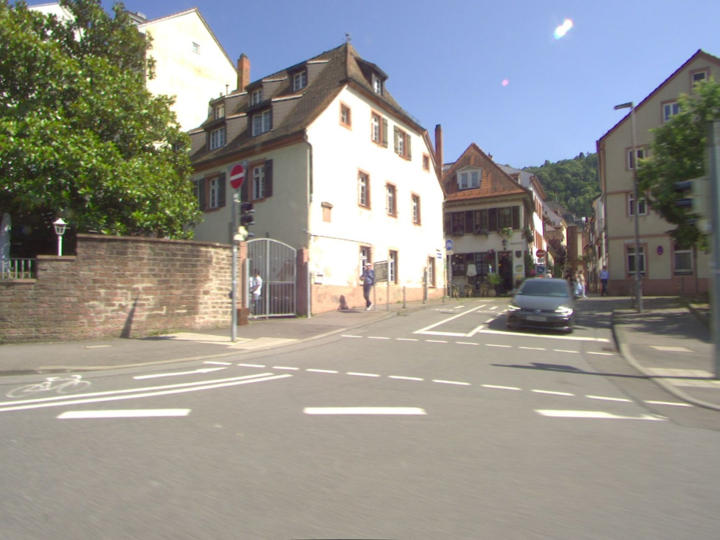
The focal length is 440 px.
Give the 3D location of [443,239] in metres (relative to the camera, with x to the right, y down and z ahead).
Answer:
(4.92, -1.74, 26.57)

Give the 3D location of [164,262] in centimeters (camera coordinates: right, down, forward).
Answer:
(-520, -19, 1154)

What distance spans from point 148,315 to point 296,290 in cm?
585

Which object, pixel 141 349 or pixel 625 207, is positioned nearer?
pixel 141 349

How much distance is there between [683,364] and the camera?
8588mm

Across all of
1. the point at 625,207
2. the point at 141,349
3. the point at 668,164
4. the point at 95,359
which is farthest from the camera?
the point at 625,207

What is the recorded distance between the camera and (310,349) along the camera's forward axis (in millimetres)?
9347

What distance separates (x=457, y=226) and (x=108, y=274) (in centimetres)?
2598

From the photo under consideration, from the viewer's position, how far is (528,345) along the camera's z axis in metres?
10.7

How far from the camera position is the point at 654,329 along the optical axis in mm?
12870

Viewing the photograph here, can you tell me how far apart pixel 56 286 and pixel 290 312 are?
782 centimetres

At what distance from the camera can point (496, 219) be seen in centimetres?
3131

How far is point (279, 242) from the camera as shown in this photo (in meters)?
15.5

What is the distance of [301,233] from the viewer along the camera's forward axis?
16.5m

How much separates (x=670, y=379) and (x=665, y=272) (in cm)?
2446

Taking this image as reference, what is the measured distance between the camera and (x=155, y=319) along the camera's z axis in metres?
11.4

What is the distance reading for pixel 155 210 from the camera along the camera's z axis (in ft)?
44.3

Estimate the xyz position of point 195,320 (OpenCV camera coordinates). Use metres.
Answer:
(-4.58, 1.34, 12.06)

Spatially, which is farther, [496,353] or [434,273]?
[434,273]

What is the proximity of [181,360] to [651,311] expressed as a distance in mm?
16142

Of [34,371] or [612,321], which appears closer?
[34,371]

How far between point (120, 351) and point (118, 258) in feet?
9.97

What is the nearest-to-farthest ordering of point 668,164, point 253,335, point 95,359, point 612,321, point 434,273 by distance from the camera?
1. point 95,359
2. point 253,335
3. point 668,164
4. point 612,321
5. point 434,273
